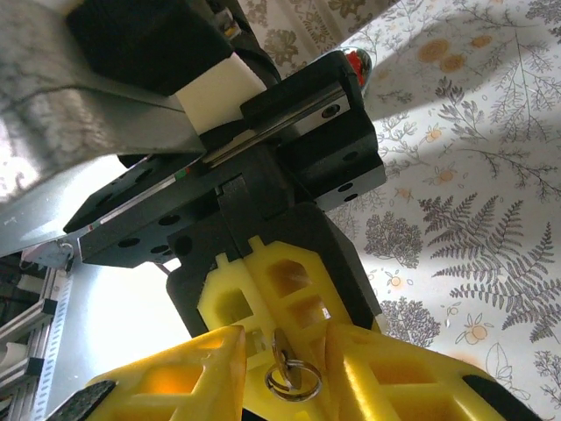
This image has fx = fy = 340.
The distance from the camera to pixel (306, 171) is 11 cm.
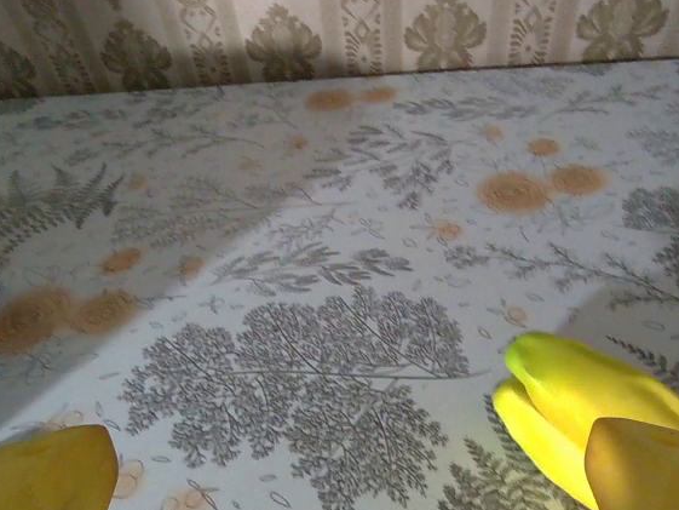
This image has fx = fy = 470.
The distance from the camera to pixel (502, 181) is 30 cm.
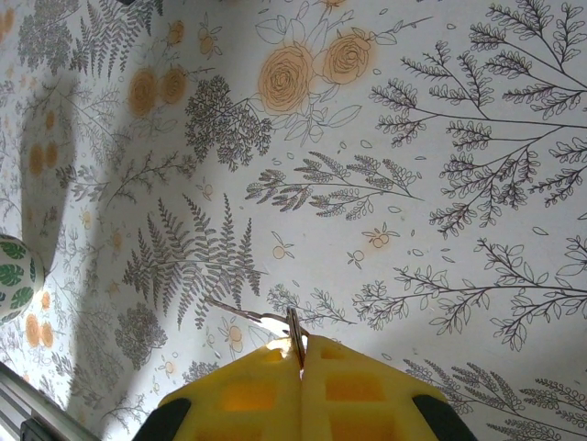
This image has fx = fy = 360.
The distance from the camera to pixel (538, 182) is 14 cm.
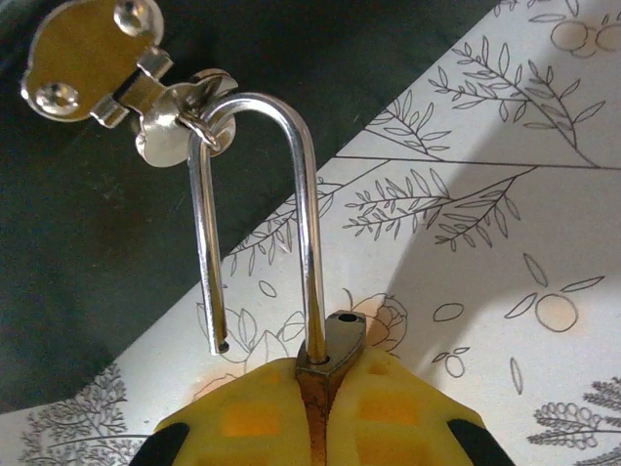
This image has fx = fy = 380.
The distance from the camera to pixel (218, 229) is 12 cm.
